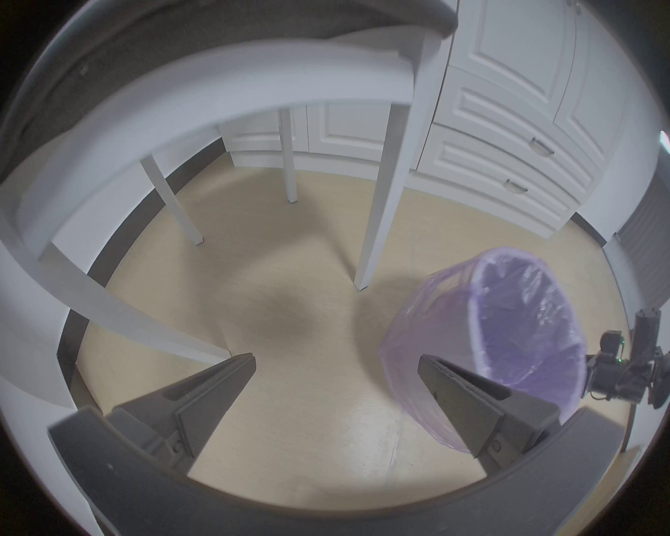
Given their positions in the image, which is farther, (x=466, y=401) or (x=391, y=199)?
(x=391, y=199)

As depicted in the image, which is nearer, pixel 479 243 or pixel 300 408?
pixel 300 408

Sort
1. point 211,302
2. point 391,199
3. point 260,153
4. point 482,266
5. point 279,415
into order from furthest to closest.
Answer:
point 260,153 → point 211,302 → point 279,415 → point 391,199 → point 482,266

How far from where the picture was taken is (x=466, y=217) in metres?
0.577

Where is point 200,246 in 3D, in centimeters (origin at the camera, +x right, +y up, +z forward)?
(-40.5, 6.8, 46.8)

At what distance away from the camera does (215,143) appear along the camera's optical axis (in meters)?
0.746

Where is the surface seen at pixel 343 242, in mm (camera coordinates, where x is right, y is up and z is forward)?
(25, 73, 486)

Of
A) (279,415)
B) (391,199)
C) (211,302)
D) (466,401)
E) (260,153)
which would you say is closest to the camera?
(466,401)

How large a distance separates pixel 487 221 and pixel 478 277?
0.659 meters

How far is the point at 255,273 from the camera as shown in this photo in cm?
42.4

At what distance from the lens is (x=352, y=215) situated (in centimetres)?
54.4

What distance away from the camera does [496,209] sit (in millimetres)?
577

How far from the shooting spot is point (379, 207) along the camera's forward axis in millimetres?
222

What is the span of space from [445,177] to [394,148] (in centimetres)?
56.8

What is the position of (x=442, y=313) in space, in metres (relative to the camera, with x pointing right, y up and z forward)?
(0.105, -0.043, 0.156)

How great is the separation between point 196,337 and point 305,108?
729 millimetres

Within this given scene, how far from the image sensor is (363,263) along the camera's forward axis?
0.335m

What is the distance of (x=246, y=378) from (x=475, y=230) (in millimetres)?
749

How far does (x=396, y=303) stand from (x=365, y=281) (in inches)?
3.74

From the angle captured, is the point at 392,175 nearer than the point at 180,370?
Yes

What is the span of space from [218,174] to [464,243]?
1050mm

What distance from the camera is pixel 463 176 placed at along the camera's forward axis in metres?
0.524

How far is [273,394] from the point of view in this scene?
11.21 inches
